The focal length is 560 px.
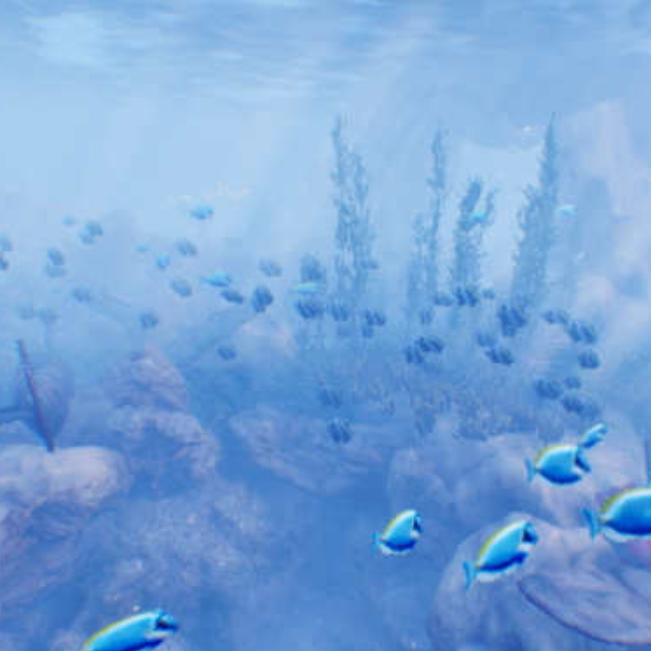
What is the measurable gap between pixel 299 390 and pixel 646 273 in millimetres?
16727

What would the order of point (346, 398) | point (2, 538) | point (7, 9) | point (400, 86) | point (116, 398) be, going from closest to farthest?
1. point (2, 538)
2. point (116, 398)
3. point (346, 398)
4. point (7, 9)
5. point (400, 86)

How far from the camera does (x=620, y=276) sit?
22.4m

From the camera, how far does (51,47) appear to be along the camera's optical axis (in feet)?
108

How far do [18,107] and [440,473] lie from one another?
65.4m

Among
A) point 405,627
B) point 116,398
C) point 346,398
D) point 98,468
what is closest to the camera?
point 98,468

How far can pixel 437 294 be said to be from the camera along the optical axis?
45.7 ft

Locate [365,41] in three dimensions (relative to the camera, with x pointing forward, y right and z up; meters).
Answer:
(25.54, 1.99, 12.65)

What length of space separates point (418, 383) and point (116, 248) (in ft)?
65.9

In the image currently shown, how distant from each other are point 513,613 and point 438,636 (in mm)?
1519

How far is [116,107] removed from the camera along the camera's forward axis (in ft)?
187

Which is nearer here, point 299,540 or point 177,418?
point 177,418

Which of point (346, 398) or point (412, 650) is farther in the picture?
point (346, 398)

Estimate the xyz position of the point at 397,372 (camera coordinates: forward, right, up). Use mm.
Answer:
(16643, 2252, -1463)

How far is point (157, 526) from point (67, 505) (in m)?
2.81

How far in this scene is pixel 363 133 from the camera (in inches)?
1532

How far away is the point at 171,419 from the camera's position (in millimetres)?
12930

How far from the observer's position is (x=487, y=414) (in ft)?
45.9

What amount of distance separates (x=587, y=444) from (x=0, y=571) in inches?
369

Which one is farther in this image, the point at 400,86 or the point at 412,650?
the point at 400,86

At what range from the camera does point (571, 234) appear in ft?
64.8

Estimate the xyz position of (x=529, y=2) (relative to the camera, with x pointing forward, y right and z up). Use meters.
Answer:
(18.77, 7.06, 10.96)

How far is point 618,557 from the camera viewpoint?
9.53 metres
